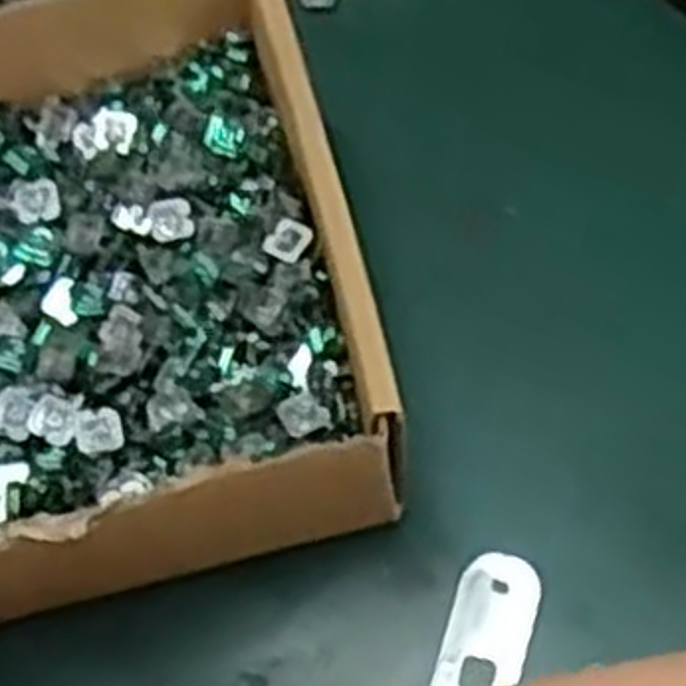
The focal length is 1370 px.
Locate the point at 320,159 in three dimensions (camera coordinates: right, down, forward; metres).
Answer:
(-0.005, -0.040, 0.307)

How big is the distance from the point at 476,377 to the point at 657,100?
0.318 feet

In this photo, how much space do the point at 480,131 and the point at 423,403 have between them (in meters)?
0.09

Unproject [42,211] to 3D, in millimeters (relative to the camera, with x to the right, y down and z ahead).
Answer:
(-73, -32, 343)

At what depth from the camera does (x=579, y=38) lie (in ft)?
1.24

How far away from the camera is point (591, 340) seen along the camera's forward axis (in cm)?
33.4

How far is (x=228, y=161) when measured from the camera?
34.3cm

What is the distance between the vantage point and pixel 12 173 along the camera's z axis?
34.7 centimetres

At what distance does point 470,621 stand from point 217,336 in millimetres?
87

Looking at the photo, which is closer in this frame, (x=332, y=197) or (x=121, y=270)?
(x=332, y=197)

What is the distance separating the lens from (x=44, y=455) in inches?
12.12

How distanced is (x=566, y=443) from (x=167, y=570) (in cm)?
9.7

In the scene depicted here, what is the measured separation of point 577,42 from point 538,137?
0.107 feet

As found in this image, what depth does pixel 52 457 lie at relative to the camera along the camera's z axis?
0.31 metres

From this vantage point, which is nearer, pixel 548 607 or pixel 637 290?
pixel 548 607

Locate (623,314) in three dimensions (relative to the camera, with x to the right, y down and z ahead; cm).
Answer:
(7.0, -0.7, 33.6)

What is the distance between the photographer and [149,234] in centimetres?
33.5

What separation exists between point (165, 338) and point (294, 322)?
0.105 feet

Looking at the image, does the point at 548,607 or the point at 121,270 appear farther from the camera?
the point at 121,270

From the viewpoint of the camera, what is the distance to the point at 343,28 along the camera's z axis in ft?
1.28

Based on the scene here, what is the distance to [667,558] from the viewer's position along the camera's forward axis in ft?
0.99
